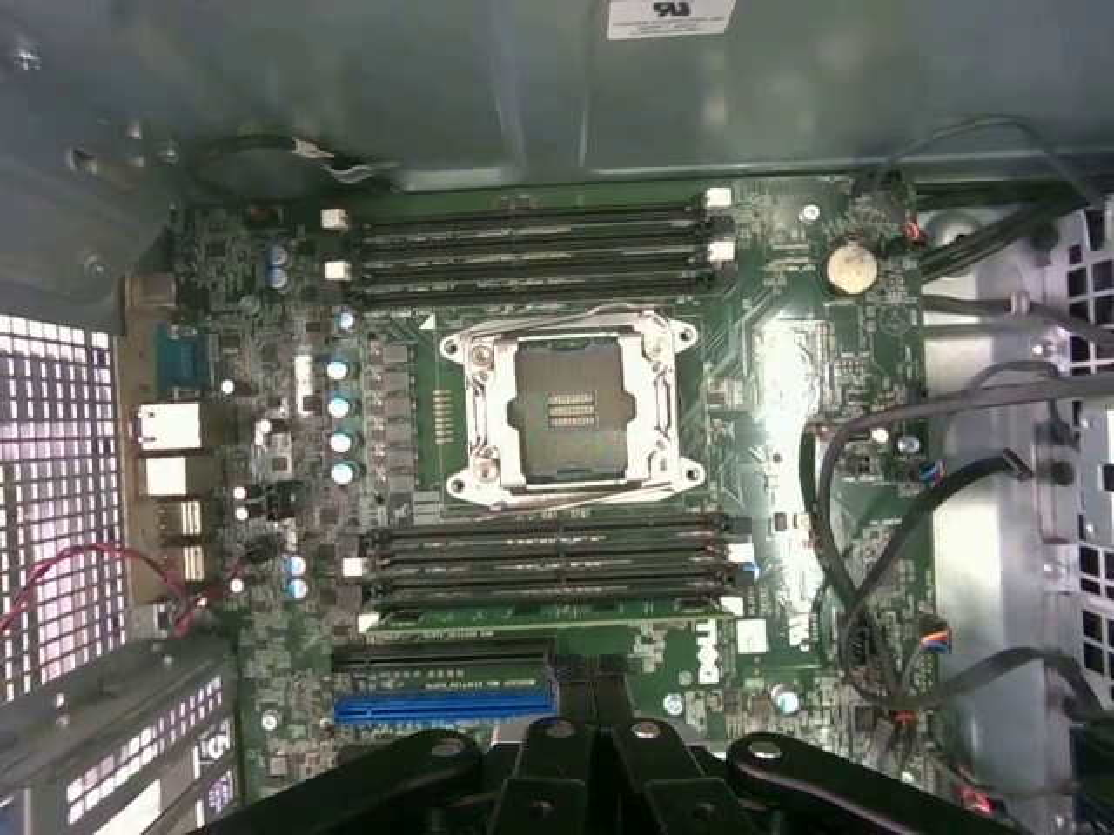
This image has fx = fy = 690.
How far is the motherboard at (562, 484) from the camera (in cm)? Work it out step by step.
True size ≈ 25.6 cm
Endpoints: (159, 504), (811, 472)
Apparent size = sqrt((811 - 159)^2 + (504 - 472)^2) = 653 px
Depth = focal length * true size / apparent size = 690 * 25.6 / 653 = 27.1 cm
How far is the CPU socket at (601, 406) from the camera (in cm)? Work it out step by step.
True size ≈ 8.3 cm
Endpoints: (467, 413), (675, 403)
Apparent size = sqrt((675 - 467)^2 + (413 - 403)^2) = 208 px
Depth = focal length * true size / apparent size = 690 * 8.3 / 208 = 27.5 cm
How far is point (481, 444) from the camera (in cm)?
27.5
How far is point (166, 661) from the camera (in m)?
0.253
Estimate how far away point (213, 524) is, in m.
0.275
